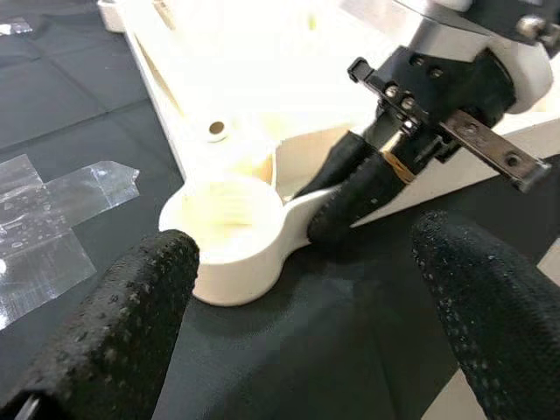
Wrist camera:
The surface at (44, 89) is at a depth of 0.332 m.
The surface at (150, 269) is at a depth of 0.073 m.
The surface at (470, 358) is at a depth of 0.076 m.
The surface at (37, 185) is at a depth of 0.234 m.
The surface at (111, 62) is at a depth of 0.383 m.
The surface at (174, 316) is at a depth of 0.081 m.
